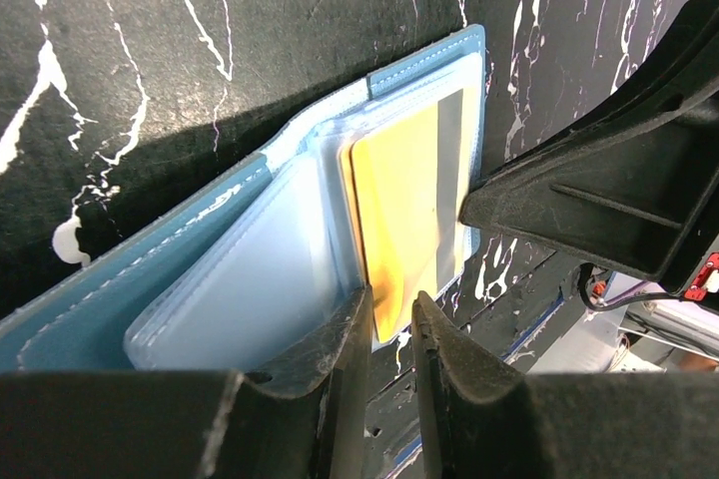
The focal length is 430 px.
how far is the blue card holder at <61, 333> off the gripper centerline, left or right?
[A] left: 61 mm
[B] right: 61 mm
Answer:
A
